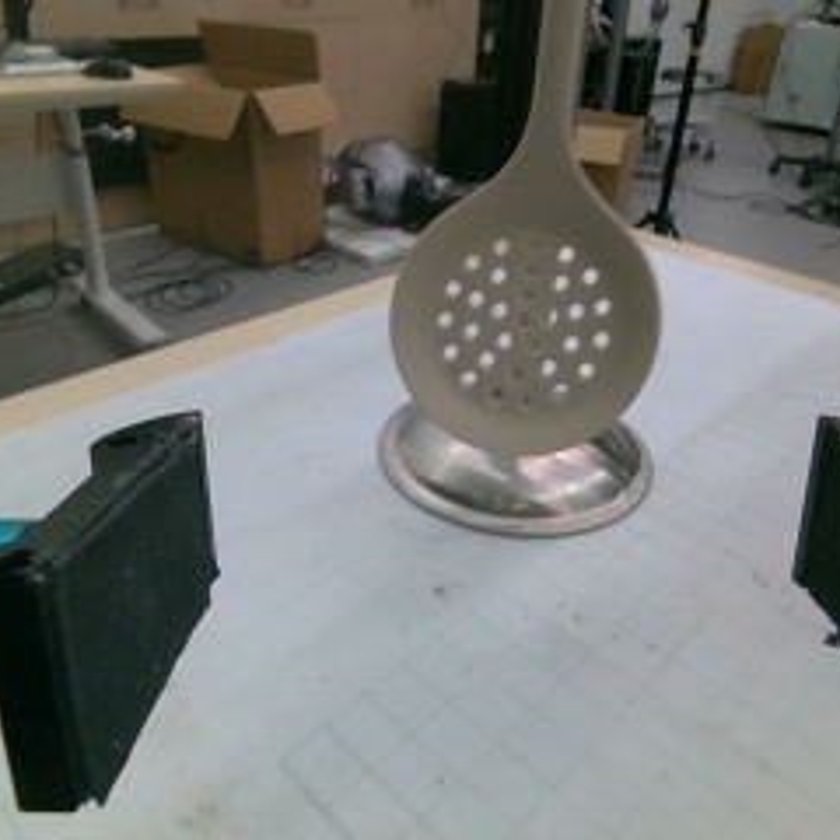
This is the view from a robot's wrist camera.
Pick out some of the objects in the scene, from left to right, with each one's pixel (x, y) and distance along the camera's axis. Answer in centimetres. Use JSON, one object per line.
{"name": "black computer mouse", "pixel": [117, 68], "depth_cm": 150.9}
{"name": "brown cardboard box", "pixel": [232, 155], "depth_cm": 220.0}
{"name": "round metal stand", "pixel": [586, 488], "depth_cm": 39.2}
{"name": "brown cardboard box", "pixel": [607, 145], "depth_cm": 271.2}
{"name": "black tripod", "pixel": [659, 218], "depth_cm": 187.4}
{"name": "brown cardboard box", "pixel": [761, 43], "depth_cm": 479.3}

